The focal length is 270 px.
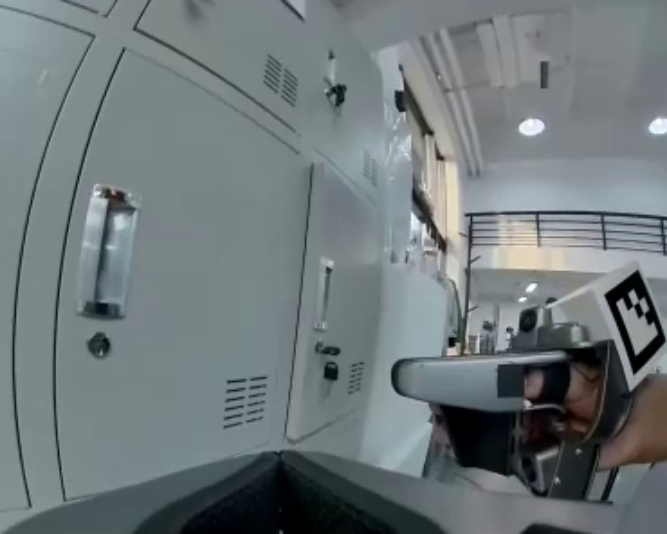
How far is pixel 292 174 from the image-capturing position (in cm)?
38.8

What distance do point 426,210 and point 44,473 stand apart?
4.258 meters

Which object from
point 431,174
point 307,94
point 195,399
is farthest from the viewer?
point 431,174

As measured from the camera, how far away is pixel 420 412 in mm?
820

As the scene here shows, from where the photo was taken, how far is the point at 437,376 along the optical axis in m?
0.148

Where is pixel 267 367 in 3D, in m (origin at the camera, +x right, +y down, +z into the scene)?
(-0.082, 0.128, 0.326)

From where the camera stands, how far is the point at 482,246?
567.3 centimetres

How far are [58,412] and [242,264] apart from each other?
235 mm

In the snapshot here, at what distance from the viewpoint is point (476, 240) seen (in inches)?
225.85

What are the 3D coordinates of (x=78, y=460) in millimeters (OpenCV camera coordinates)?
(-203, 152, 122)

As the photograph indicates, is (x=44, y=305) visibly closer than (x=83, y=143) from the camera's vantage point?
Yes

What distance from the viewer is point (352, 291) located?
50.4 centimetres

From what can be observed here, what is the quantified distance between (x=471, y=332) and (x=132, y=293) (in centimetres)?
581.5

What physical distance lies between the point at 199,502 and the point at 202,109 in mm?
336

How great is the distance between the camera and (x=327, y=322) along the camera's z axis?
421 mm

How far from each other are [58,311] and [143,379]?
0.096 metres

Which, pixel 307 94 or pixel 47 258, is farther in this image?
pixel 307 94

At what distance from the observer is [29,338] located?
4.51 inches

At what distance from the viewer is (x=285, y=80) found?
15.39 inches

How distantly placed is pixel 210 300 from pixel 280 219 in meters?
0.151

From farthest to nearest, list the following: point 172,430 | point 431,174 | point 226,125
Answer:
point 431,174 > point 226,125 > point 172,430

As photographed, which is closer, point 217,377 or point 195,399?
point 195,399

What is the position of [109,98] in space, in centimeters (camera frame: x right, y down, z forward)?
(-18.3, -16.1, 17.7)
